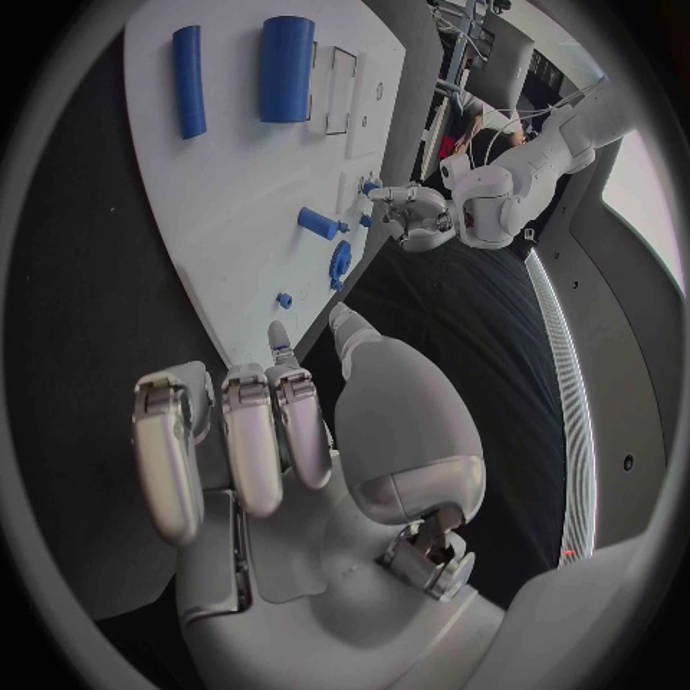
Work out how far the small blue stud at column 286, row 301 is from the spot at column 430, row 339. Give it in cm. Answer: Roughly 82.6 cm
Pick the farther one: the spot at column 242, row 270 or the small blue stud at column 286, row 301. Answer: The small blue stud at column 286, row 301
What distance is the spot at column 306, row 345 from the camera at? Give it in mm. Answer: Roughly 394 mm
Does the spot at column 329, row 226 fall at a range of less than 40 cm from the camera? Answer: Yes
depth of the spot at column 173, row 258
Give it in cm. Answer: Roughly 8.7 cm
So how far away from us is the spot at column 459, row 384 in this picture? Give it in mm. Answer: Roughly 769 mm
